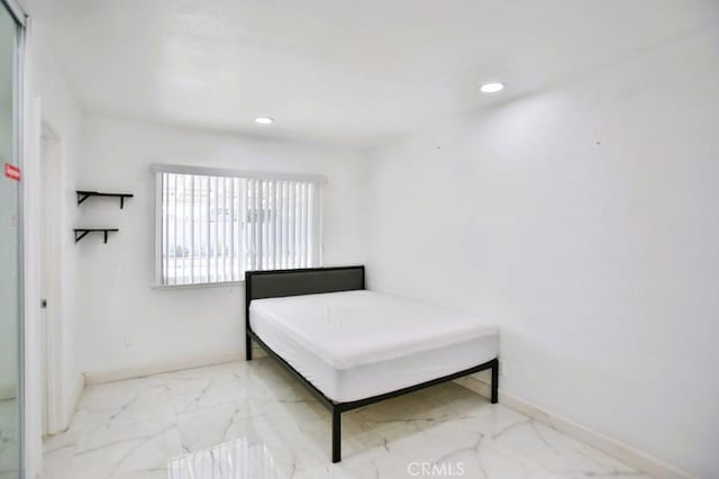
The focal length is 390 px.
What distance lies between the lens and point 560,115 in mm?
2715

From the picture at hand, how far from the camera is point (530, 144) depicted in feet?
9.58

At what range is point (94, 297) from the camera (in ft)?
11.5

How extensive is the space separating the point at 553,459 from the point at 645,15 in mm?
2486

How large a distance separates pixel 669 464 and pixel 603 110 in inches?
83.2

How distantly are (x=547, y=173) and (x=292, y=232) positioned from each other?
270 cm

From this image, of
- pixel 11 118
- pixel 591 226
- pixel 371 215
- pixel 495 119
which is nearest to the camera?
pixel 11 118

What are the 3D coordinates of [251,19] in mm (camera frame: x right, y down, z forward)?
(-530, -1073, 1887)

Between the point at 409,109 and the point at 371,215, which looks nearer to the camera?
the point at 409,109

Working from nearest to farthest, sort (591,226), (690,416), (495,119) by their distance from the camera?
(690,416) → (591,226) → (495,119)

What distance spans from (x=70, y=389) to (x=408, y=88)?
11.0ft

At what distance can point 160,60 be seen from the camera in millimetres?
2340

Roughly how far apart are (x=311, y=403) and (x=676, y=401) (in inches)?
95.2

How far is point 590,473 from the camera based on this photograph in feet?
7.31

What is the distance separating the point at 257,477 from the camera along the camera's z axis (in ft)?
7.22

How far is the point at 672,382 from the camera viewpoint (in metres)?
2.16

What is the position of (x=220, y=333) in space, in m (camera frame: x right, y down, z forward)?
(-1.47, 0.99, 4.08)

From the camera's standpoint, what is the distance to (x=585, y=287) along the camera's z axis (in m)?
2.57

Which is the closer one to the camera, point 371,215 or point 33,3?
point 33,3

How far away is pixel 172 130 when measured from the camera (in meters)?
3.83

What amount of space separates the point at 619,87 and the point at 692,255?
1086 mm

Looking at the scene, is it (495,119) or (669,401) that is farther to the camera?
(495,119)

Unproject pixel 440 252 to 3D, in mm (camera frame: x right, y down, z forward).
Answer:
(795, 126, 3768)
